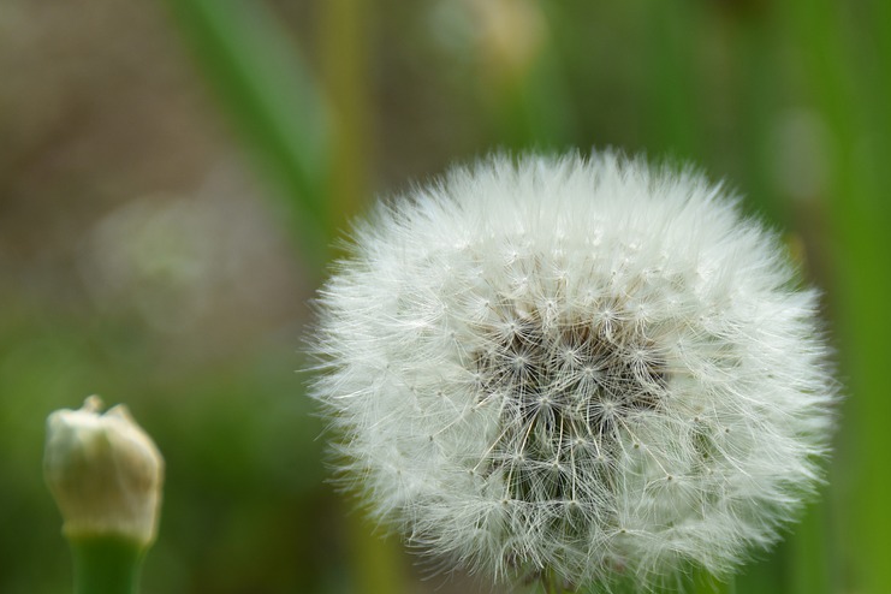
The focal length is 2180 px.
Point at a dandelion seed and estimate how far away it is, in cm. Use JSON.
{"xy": [574, 373], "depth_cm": 19.8}
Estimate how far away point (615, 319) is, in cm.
19.9
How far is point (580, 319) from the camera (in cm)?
19.9
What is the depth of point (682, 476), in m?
0.197
